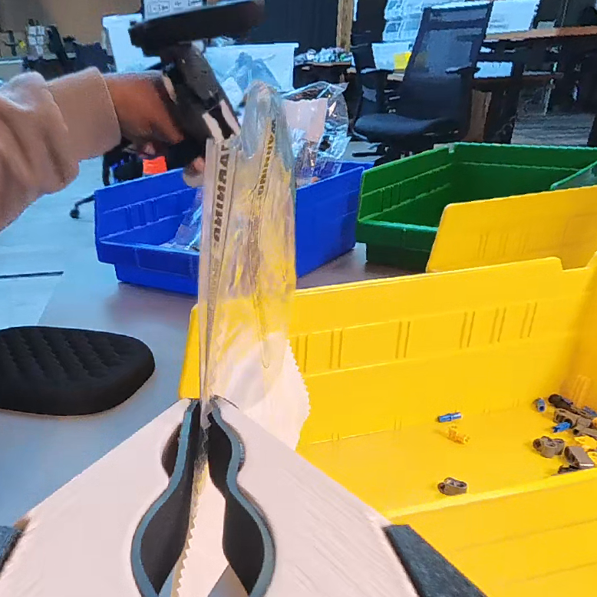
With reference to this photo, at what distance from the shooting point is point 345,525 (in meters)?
0.092

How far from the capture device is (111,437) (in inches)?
16.31

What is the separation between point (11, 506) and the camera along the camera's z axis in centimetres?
33.1

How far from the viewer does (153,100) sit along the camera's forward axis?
66.2cm

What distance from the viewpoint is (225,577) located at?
0.283 metres
